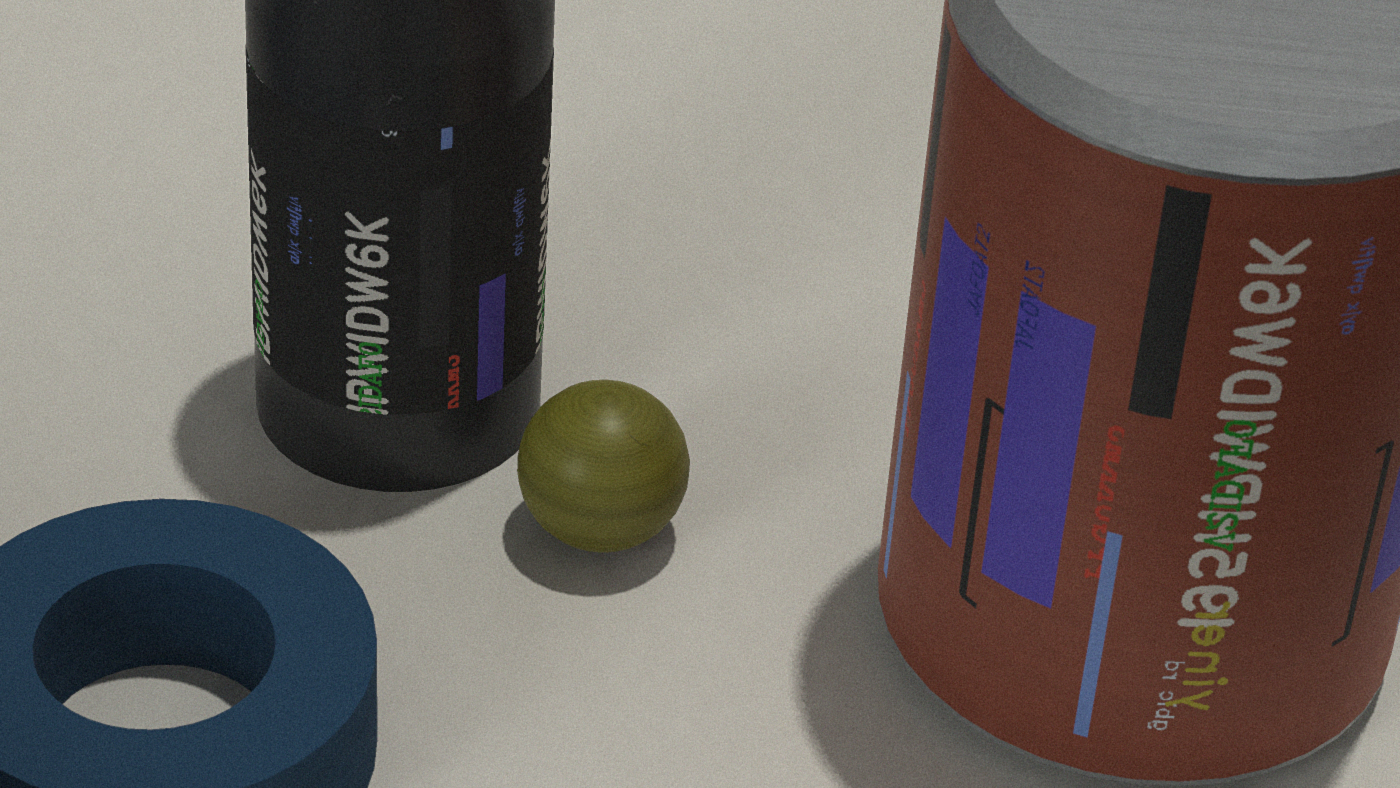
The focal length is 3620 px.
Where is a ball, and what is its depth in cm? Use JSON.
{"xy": [603, 465], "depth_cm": 51.3}
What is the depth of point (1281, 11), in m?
0.449
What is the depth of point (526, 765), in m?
0.495
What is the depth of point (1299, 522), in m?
0.466
